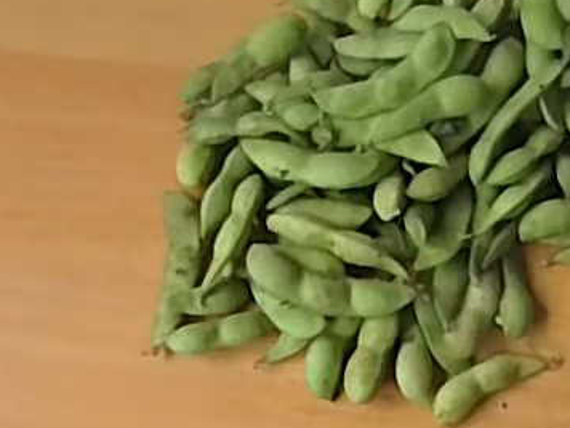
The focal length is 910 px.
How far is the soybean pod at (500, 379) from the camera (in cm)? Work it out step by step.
Endpoints: (440, 424), (556, 358)
Real span ≈ 4.1 cm
Span in pixels = √((556 − 440)² + (424 − 358)²) = 133 px
Depth = focal length × real span ÷ span in pixels = 910 × 4.1 ÷ 133 = 28.1 cm
